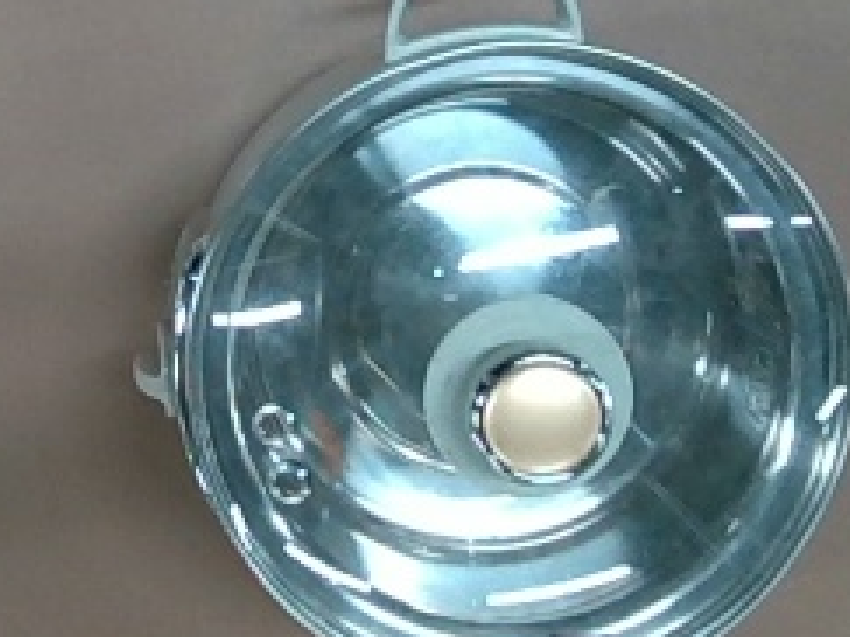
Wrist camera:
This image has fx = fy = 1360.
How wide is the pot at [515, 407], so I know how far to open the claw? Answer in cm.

24.8 centimetres

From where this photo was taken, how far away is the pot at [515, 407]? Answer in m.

0.434 metres

